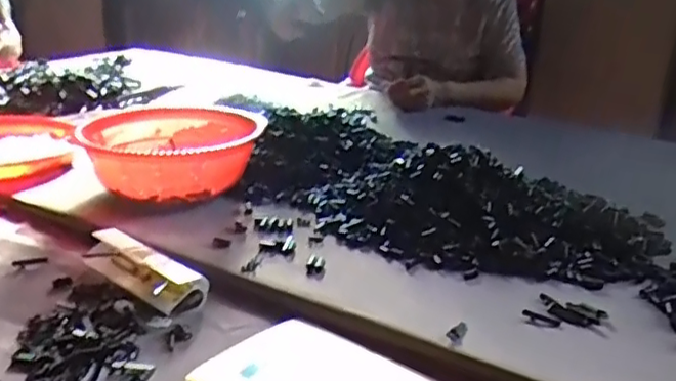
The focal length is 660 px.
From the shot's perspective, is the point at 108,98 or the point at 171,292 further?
the point at 108,98

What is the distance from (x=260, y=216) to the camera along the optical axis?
81.7 cm

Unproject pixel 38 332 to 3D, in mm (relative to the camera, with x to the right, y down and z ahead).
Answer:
(-267, 126, 588)

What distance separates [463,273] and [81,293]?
15.43 inches

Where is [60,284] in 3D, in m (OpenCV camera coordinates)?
(-0.287, 0.097, 0.684)

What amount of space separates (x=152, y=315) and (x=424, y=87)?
975mm

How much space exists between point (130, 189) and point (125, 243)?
14.3cm

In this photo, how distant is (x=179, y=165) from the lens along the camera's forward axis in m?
0.795

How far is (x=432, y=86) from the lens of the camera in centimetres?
150.5

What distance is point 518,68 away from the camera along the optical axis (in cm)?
150.6

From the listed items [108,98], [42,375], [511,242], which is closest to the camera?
[42,375]

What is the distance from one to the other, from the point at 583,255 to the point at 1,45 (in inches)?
60.48

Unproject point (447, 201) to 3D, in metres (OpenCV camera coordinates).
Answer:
(0.131, 0.013, 0.792)

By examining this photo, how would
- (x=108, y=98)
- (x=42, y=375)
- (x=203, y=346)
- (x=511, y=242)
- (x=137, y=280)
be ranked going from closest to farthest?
(x=42, y=375) < (x=203, y=346) < (x=137, y=280) < (x=511, y=242) < (x=108, y=98)

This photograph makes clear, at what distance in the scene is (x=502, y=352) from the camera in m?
0.566

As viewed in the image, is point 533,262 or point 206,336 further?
point 533,262

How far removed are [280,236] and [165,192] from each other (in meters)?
0.161

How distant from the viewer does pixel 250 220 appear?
2.641 feet

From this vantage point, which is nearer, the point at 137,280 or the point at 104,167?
the point at 137,280

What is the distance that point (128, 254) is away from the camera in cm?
67.1

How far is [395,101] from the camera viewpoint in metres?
1.450

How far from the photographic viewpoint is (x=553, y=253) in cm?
74.4

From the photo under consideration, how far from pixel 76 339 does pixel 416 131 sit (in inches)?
38.94
